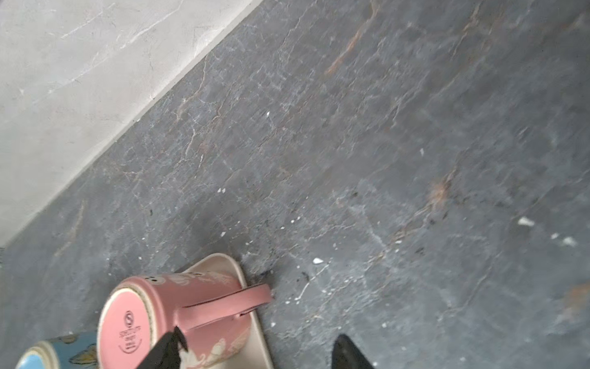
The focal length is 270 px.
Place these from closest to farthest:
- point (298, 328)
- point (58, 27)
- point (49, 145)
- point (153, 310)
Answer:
point (153, 310) → point (298, 328) → point (58, 27) → point (49, 145)

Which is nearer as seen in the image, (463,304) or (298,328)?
(463,304)

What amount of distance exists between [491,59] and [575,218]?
0.438 ft

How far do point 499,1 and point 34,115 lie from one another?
2.053 feet

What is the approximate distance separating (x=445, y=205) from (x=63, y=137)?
599 millimetres

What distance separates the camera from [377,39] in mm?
313

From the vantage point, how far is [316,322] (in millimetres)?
268

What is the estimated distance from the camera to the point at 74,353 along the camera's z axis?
256mm

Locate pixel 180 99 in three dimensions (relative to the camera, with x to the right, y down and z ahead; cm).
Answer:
(-18.6, -12.8, 42.1)

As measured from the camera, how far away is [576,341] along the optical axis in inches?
8.19

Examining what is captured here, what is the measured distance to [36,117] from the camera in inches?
15.85

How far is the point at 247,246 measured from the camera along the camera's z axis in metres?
0.32

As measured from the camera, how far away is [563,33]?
254mm

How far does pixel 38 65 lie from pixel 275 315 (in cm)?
46.0

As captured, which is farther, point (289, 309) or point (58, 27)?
point (58, 27)

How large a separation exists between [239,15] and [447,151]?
33.8 centimetres

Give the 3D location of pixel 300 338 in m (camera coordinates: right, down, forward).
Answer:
(0.004, 0.141, 0.269)

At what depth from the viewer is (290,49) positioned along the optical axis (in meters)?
0.36

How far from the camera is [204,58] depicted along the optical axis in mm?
421

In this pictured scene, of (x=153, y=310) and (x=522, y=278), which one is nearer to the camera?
(x=153, y=310)

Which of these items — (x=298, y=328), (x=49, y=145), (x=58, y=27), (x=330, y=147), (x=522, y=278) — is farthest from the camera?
(x=49, y=145)

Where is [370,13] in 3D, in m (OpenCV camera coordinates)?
(0.081, -0.178, 0.324)

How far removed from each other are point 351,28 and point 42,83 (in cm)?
45.0
